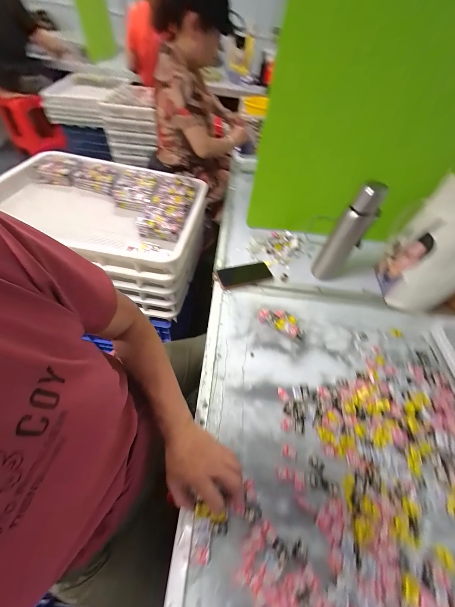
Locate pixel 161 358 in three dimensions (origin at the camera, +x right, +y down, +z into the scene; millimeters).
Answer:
(-116, 97, 387)

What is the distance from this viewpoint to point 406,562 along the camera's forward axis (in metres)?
0.339

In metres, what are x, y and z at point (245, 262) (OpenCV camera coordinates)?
(0.056, -0.128, 0.712)

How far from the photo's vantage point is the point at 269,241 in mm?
783

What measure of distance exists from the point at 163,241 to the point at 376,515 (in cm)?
76.3

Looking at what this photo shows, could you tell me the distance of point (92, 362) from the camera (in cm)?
25.0

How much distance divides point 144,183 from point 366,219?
714 mm

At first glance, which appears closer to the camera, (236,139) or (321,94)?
(321,94)

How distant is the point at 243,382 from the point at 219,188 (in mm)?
976

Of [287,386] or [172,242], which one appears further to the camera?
[172,242]

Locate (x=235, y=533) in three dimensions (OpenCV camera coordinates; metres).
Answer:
(0.013, 0.356, 0.335)

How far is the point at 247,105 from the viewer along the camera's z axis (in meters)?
1.387

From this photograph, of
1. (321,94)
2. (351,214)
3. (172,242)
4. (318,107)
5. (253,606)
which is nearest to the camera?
(321,94)

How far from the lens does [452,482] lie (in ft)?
1.334

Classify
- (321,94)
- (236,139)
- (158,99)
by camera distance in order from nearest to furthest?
(321,94), (158,99), (236,139)

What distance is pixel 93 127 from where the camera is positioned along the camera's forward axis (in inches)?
63.84

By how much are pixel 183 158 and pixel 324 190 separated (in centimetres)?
74.1

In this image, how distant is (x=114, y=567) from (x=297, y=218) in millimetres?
912

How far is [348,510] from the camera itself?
36.4cm

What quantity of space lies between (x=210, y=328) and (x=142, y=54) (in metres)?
2.081

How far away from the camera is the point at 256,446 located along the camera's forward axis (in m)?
0.422

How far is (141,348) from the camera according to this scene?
1.246ft

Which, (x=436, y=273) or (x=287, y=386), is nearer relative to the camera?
(x=287, y=386)
